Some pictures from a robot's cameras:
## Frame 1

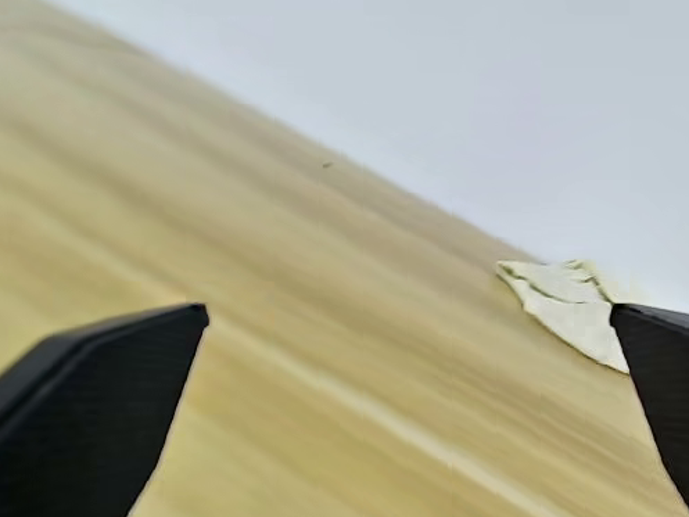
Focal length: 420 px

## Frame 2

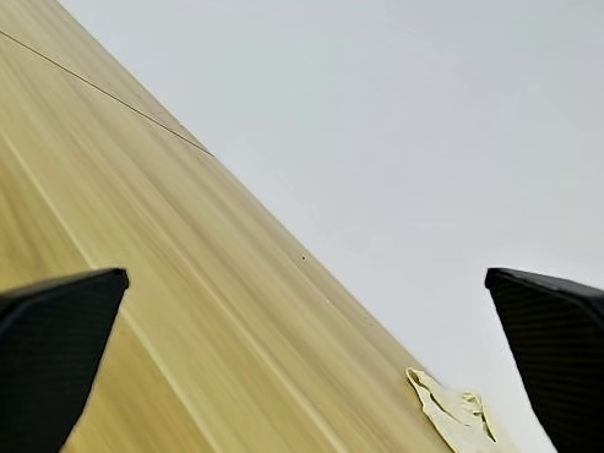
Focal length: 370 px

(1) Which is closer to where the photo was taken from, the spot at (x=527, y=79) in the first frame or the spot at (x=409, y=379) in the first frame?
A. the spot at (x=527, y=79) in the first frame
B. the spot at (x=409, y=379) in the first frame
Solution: B. the spot at (x=409, y=379) in the first frame
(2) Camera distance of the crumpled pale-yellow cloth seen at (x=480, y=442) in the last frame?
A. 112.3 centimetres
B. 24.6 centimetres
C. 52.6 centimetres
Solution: C. 52.6 centimetres
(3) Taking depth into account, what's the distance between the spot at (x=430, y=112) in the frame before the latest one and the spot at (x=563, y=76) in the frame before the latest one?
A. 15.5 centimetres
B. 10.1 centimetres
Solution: A. 15.5 centimetres
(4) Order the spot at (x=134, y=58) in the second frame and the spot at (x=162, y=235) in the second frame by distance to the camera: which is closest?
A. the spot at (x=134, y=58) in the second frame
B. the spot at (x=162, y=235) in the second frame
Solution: B. the spot at (x=162, y=235) in the second frame
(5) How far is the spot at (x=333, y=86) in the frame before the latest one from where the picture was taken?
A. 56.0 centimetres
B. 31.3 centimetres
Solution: A. 56.0 centimetres
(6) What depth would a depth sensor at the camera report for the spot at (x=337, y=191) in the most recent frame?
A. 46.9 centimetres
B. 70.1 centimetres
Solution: B. 70.1 centimetres
